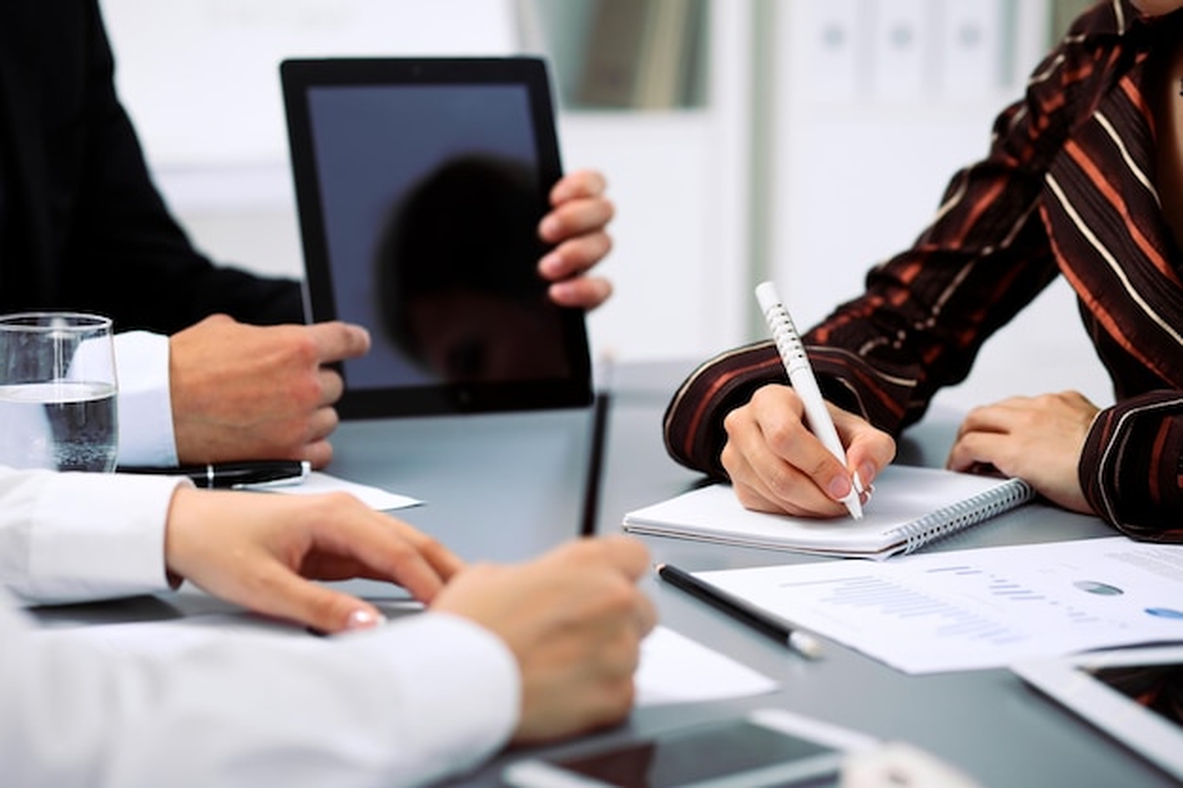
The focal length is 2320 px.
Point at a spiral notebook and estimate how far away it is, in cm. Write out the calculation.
Location: (881, 522)
Edges: (628, 530), (1032, 496)
Apparent span = sqrt((1032 - 628)**2 + (530 - 496)**2) = 405 px
Real span ~ 22.1 cm
Depth = focal length * real span / apparent span = 2320 * 22.1 / 405 = 126.6 cm
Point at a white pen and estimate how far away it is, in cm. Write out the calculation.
Location: (805, 382)
Edges: (762, 282), (860, 518)
Apparent span = sqrt((860 - 762)**2 + (518 - 282)**2) = 256 px
Real span ~ 14.3 cm
Depth = focal length * real span / apparent span = 2320 * 14.3 / 256 = 129.6 cm
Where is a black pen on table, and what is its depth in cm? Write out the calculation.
Location: (235, 473)
Edges: (120, 471), (310, 469)
Apparent span = sqrt((310 - 120)**2 + (471 - 469)**2) = 190 px
Real span ~ 11.2 cm
Depth = focal length * real span / apparent span = 2320 * 11.2 / 190 = 136.8 cm
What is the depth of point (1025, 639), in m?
1.077
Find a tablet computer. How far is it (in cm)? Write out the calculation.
Location: (435, 231)
Edges: (382, 61), (488, 409)
Apparent span = sqrt((488 - 382)**2 + (409 - 61)**2) = 364 px
Real span ~ 24.1 cm
Depth = focal length * real span / apparent span = 2320 * 24.1 / 364 = 153.6 cm
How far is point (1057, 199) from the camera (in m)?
1.506
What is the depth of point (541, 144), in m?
1.568
